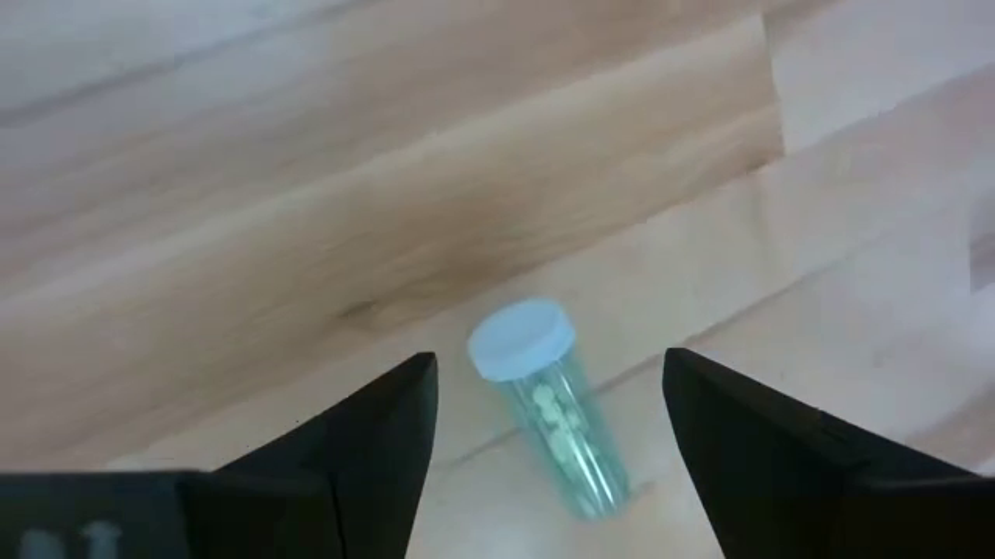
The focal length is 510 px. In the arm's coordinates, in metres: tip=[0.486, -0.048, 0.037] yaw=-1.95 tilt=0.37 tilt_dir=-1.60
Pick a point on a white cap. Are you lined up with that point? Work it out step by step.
White cap: pixel (523, 339)
Going straight down, the gripper lands at: (491, 323)
Offset right in the image ≈ 0.009 m
Offset up in the image ≈ -0.005 m
Image right, in the arm's axes = (cos(yaw), sin(yaw)) = (cos(-1.95), sin(-1.95)) = (-0.370, -0.929)
Image up, in the arm's axes = (-sin(yaw), cos(yaw)) = (0.929, -0.370)
Move = offset right × image right + offset up × image up = 0.009 × (-0.370, -0.929) + (-0.005) × (0.929, -0.370) = (-0.008, -0.007) m
Target = tip + move = (0.486, -0.048) + (-0.008, -0.007) = (0.478, -0.055) m
Distance to move = √((-0.008)² + (-0.007)²) = 0.011 m
Lined up (within 0.02 m)? 0.011 < 0.02, so yes
